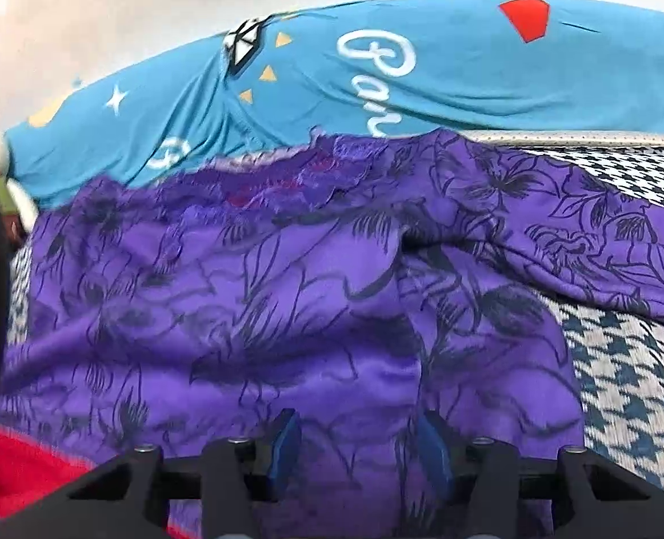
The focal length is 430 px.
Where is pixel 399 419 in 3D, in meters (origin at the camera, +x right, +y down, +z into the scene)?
(0.031, 0.069, 0.186)

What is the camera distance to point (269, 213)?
1.223 feet

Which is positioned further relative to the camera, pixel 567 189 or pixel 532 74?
pixel 532 74

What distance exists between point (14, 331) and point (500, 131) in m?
0.56

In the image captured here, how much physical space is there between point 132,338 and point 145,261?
113 millimetres

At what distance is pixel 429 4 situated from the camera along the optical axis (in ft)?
1.34

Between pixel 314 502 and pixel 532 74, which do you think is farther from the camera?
pixel 532 74

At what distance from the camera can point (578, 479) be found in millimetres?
66

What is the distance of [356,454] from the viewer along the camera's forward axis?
0.571 feet

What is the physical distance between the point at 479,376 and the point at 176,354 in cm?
16.2

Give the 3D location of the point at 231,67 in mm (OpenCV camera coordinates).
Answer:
(-123, -248, 467)

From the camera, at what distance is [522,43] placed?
0.39 m

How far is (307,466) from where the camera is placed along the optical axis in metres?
0.17

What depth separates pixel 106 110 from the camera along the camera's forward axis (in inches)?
20.62

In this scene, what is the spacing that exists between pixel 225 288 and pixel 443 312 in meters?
0.12

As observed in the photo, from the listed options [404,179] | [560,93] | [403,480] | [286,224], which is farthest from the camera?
[560,93]

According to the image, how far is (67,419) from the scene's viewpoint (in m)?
0.23

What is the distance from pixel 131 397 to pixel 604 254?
1.036 feet

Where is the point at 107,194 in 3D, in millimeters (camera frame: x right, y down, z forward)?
(-226, -81, 385)

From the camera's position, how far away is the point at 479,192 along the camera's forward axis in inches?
12.39

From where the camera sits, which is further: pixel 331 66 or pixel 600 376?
pixel 331 66

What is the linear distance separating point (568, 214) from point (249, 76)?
382 mm

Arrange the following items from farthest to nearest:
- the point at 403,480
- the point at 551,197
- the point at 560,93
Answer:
1. the point at 560,93
2. the point at 551,197
3. the point at 403,480
